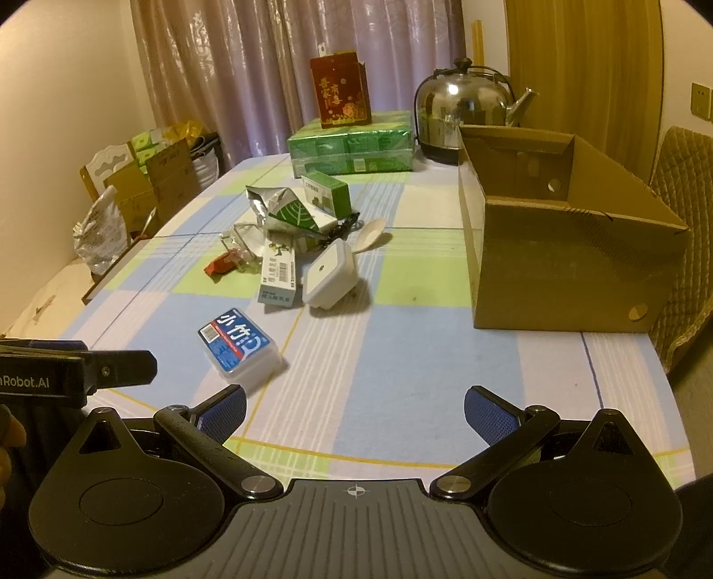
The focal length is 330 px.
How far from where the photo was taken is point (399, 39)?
1.166 meters

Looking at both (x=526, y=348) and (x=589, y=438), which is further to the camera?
(x=526, y=348)

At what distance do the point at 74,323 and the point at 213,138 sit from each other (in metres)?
1.481

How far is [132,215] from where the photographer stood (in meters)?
1.131

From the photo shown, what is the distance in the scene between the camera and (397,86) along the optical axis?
52.44 inches

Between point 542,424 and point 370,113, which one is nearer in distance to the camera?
point 542,424

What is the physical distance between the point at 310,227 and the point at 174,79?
72.72 inches

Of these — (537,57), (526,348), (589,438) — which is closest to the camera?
(589,438)

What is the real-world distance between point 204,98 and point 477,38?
1.442m

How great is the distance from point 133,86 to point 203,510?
7.641ft

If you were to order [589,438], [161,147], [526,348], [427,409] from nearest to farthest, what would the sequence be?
1. [589,438]
2. [427,409]
3. [526,348]
4. [161,147]

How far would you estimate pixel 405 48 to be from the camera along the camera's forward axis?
119.5 cm

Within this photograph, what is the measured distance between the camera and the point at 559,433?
0.245ft

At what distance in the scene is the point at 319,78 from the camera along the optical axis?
1.889ft

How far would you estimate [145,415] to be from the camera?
0.266m

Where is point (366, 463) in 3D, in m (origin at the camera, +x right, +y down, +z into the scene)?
(0.008, 0.110, 0.218)

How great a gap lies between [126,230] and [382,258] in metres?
1.242

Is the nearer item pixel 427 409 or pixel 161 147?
pixel 427 409

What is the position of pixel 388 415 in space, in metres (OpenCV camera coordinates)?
(0.025, 0.083, 0.247)

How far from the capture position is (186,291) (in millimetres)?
418

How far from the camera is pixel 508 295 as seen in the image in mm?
268

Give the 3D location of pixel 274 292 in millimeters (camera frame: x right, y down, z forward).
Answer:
(-85, -16, 344)

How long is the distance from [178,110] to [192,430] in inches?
84.23
